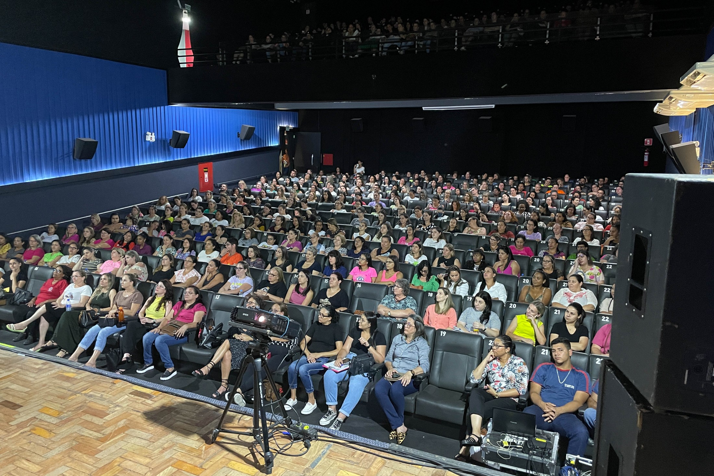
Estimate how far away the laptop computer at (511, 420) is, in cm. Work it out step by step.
Opposite edges: (492, 418), (536, 426)
Physical span ~ 32.2 cm
Span in pixels = sqrt((536 - 492)**2 + (426 - 418)**2) = 45 px
Focal length ~ 530 px
Distance = focal length * physical span / span in pixels = 530 * 32.2 / 45 = 379.2 cm
